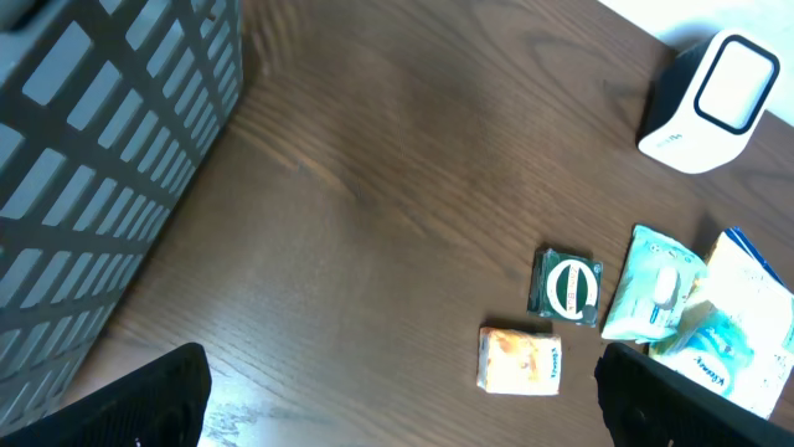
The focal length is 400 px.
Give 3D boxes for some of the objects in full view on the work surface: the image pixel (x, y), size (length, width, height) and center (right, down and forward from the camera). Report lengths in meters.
1. dark green square packet: [563, 286], [0.067, 0.062, 0.025], [0.160, 0.062, 0.392] m

